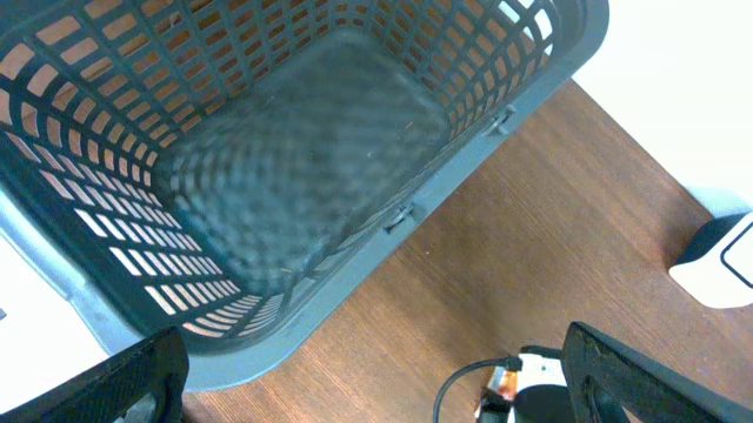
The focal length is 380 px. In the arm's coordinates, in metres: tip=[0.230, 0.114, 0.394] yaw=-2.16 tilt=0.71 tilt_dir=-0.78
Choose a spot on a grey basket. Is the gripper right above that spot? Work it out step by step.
Grey basket: pixel (294, 176)
Where the gripper would land: (324, 313)
Error right in the picture ≈ -0.046 m
Error up in the picture ≈ 0.175 m
Picture right, in the arm's axes = (cos(yaw), sin(yaw)) = (cos(-2.16), sin(-2.16)) = (-0.556, -0.831)
Picture up, in the arm's axes = (-sin(yaw), cos(yaw)) = (0.831, -0.556)
Move = error right × picture right + error up × picture up = -0.046 × (-0.556, -0.831) + 0.175 × (0.831, -0.556) = (0.171, -0.059) m
Goal = tip + move = (0.230, 0.114) + (0.171, -0.059) = (0.401, 0.055) m
Length of the move = √(0.171² + (-0.059)²) = 0.181 m
Lined up (within 0.02 m)? 0.181 ≥ 0.02, so no
